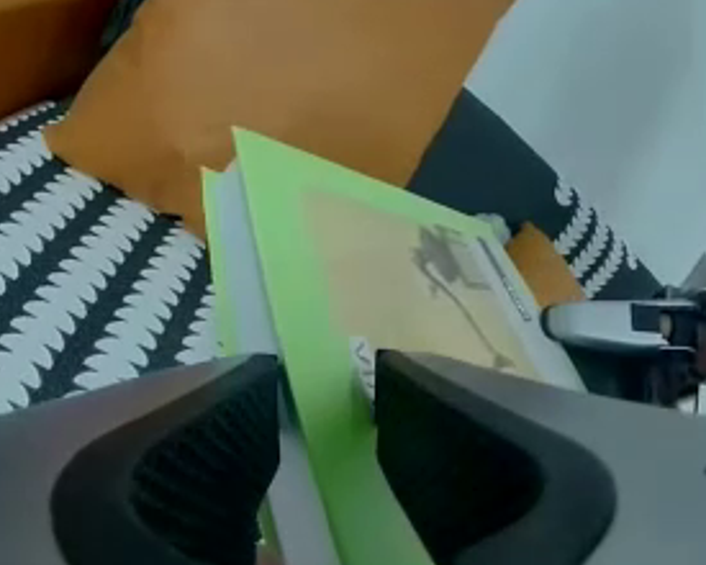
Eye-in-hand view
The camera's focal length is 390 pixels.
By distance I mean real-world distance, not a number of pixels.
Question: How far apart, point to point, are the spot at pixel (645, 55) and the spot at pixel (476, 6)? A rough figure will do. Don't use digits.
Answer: Three hundred sixty-five millimetres

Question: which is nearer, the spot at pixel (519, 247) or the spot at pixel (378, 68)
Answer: The spot at pixel (378, 68)

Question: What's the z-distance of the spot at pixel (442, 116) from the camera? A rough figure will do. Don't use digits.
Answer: Four hundred four millimetres

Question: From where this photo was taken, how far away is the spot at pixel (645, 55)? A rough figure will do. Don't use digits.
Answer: Four hundred ninety-three millimetres

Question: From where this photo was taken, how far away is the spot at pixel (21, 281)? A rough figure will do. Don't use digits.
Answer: Two hundred seventy-four millimetres

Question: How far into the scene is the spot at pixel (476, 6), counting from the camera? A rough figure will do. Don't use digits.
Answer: Three hundred eighty millimetres

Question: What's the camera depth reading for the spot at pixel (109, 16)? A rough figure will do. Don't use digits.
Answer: Three hundred seventy-five millimetres

